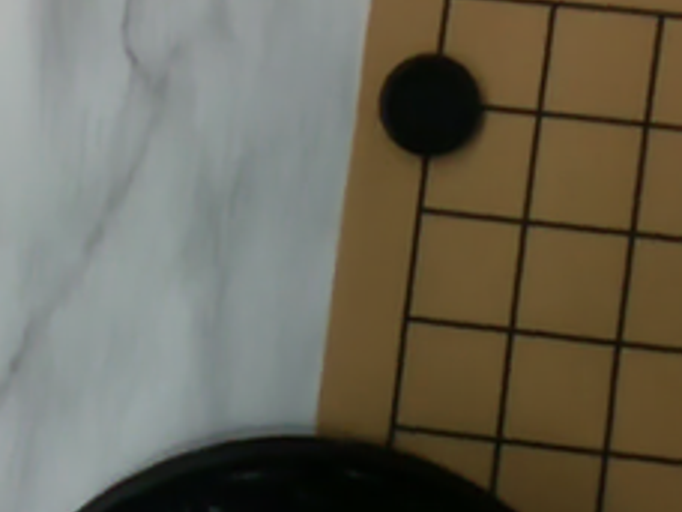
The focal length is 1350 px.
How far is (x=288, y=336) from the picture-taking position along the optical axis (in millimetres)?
287

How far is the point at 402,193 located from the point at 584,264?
1.63 inches

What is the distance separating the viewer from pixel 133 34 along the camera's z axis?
0.284m

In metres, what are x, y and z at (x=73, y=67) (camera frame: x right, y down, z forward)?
(-0.057, -0.040, 0.283)

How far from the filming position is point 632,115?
0.294m

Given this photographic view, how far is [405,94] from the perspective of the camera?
0.947 ft

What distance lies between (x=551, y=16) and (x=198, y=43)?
75mm

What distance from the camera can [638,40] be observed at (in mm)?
294

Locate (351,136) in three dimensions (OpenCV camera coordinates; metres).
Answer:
(0.002, -0.025, 0.289)

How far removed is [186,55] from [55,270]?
0.176 ft

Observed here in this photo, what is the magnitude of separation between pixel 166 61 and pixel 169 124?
0.013 metres

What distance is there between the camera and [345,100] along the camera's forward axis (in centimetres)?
28.9

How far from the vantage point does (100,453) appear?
0.283 metres

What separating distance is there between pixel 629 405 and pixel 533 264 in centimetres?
3.6

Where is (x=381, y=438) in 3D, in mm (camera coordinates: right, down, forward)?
(9, 39, 289)

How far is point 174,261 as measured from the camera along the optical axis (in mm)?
285

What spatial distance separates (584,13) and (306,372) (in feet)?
0.315

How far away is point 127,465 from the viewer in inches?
11.16
